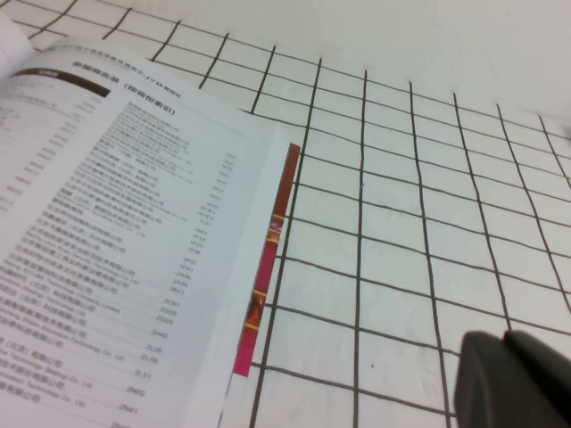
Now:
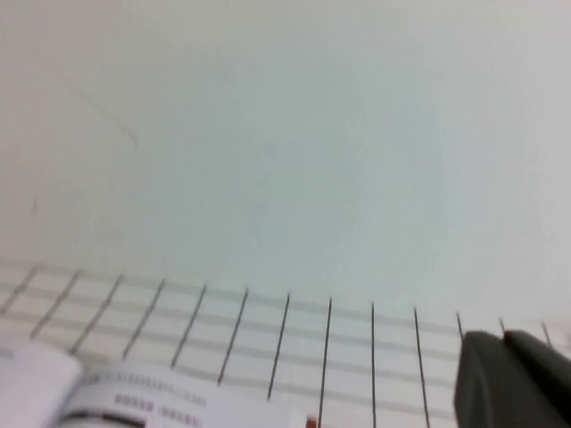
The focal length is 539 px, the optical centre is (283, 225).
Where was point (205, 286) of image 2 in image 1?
[181, 22]
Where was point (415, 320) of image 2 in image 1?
[409, 91]
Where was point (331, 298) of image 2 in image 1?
[321, 58]
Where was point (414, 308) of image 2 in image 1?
[409, 82]
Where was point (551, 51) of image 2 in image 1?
out of view
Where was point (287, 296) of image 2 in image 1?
[273, 47]
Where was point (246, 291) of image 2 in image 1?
[227, 34]
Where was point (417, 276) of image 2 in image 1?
[422, 39]
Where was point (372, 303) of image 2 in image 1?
[365, 71]
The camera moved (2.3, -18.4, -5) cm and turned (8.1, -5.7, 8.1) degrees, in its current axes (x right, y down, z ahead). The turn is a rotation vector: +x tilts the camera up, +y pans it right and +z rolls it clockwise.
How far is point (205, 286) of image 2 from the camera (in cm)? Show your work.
Same point in image 1: (181, 22)
Lens distortion: small
Corrected for the turn = (181, 22) rotated by (-8.1, 5.7, -8.1) degrees = (218, 119)
Disparity in y = 119 − 286 = -167 px
Pixels from centre = 119 − 225 = -106 px
Depth = (focal length × move down − pixels from centre × move ahead) ÷ disparity = (539 × (-18.4) − (-106) × (-5)) ÷ (-167) = (-9917.6 − 530) ÷ (-167) = -10447.6 ÷ (-167) = 62.6 cm
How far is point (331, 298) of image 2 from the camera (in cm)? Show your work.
Same point in image 1: (321, 58)
Lens distortion: small
Corrected for the turn = (321, 58) rotated by (-8.1, 5.7, -8.1) degrees = (355, 130)
Disparity in y = 130 − 298 = -168 px
Pixels from centre = 130 − 225 = -95 px
Depth = (focal length × move down − pixels from centre × move ahead) ÷ disparity = (539 × (-18.4) − (-95) × (-5)) ÷ (-168) = (-9917.6 − 475) ÷ (-168) = -10392.6 ÷ (-168) = 61.9 cm
